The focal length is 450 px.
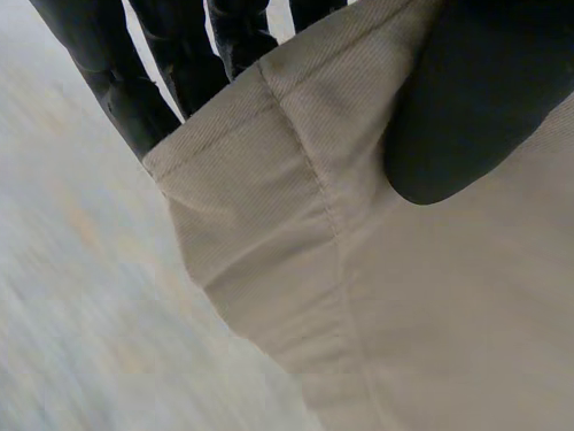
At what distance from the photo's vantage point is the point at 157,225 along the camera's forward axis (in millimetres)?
547

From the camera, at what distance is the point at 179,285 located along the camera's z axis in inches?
21.07

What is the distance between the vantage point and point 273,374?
52.4cm

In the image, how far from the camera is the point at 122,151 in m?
0.565

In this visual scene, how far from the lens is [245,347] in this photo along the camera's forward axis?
0.529m
